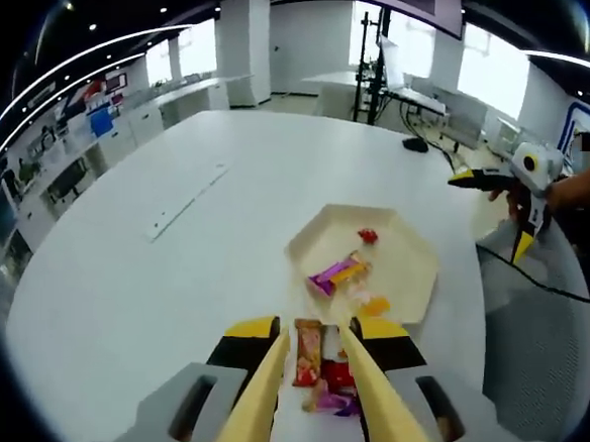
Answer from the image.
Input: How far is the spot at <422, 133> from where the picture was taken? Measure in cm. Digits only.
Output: 273.9
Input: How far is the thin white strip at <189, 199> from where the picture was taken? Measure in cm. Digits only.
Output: 42.1
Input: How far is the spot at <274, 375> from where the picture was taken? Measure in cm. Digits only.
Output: 6.1
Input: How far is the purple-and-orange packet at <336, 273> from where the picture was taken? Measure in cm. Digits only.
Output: 25.5
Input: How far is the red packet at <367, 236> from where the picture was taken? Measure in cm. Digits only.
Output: 29.9
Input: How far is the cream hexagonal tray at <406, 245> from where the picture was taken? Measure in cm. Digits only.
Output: 30.1
